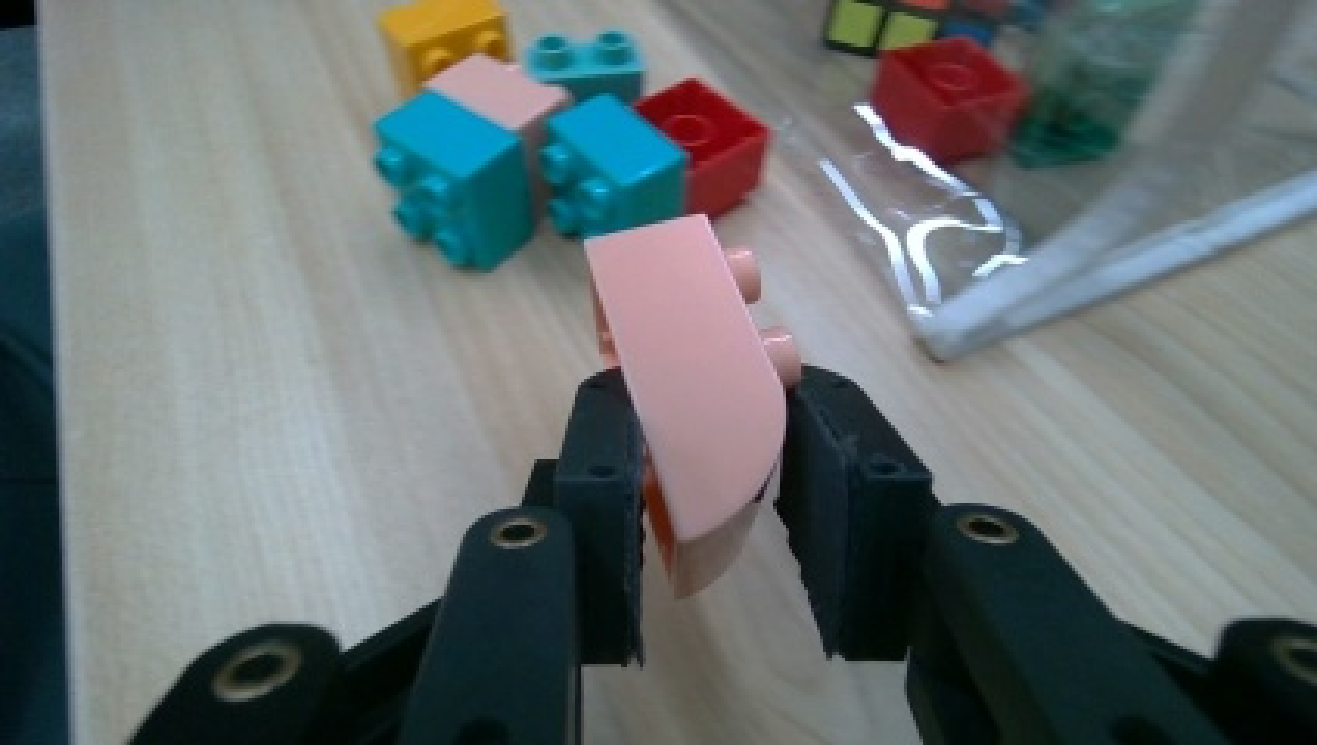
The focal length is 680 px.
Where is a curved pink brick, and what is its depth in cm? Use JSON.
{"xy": [694, 352], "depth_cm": 9.5}
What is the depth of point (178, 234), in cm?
18.0
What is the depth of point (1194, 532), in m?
0.141
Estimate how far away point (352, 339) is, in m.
0.163
